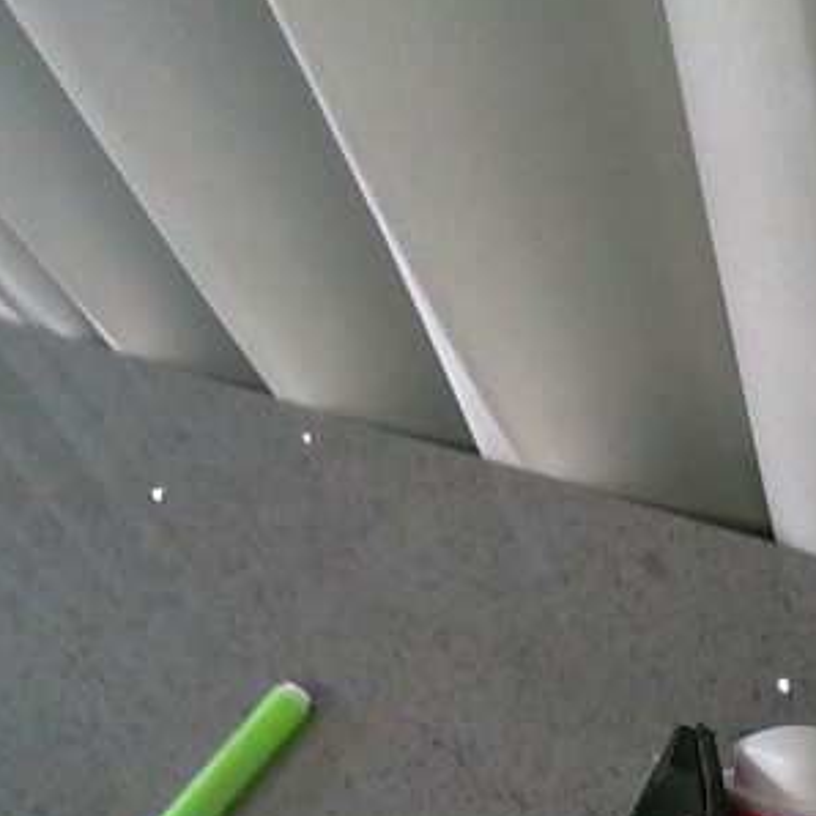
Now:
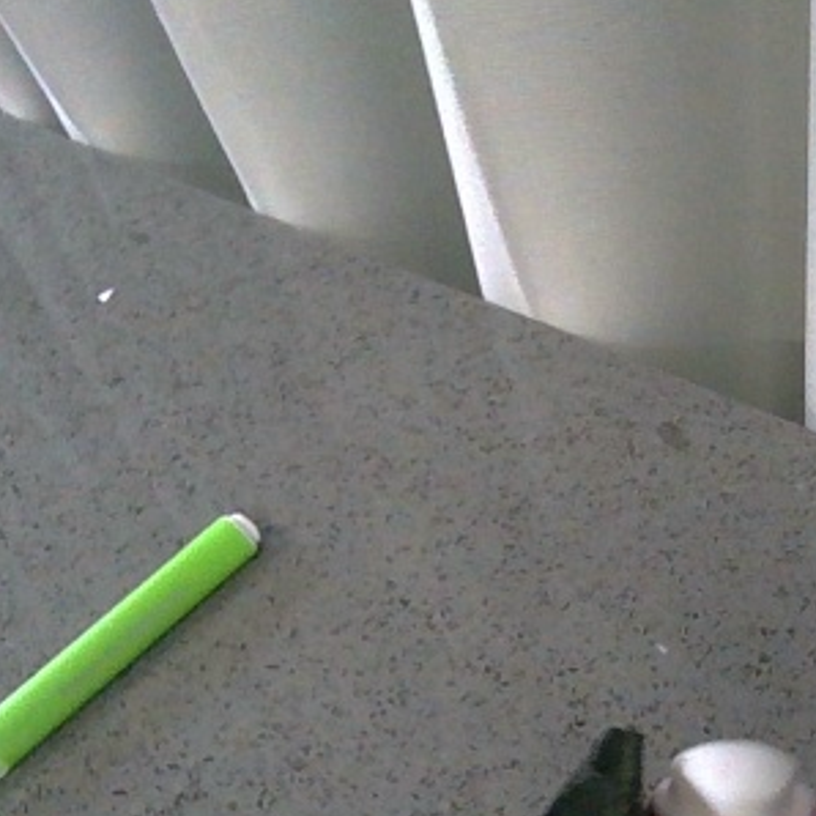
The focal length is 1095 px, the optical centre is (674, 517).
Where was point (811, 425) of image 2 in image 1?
[776, 538]
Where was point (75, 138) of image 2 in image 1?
[116, 350]
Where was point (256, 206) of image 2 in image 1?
[276, 393]
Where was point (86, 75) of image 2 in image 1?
[120, 298]
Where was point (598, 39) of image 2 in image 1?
[539, 246]
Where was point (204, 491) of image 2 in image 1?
[259, 663]
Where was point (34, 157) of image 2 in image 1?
[84, 371]
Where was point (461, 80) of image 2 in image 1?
[430, 292]
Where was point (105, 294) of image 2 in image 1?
[158, 492]
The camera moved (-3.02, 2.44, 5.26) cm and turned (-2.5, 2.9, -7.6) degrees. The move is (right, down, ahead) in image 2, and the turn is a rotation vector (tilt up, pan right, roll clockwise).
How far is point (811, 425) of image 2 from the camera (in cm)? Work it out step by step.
In image 1: (776, 538)
Lens distortion: small
Without the rotation = (776, 538) rotated by (2.5, -2.9, 7.6) degrees = (720, 500)
Disparity in x = 720 − 811 = -91 px
Pixels from centre = 720 − 674 = 46 px
Depth = (focal length × move right − pixels from centre × move ahead) / disparity = (1095 × (-3.02) − 46 × 5.26) / (-91) = (-3306.9 − 241.96) / (-91) = -3548.86 / (-91) = 39.0 cm
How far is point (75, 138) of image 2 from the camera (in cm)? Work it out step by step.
In image 1: (116, 350)
Lens distortion: small
Without the rotation = (116, 350) rotated by (2.5, -2.9, 7.6) degrees = (70, 217)
Disparity in y = 217 − 138 = 79 px
Pixels from centre = 217 − 517 = -300 px
Depth = (focal length × move down − pixels from centre × move ahead) / disparity = (1095 × 2.44 − (-300) × 5.26) / 79 = (2671.8 − (-1578)) / 79 = 4249.8 / 79 = 53.8 cm
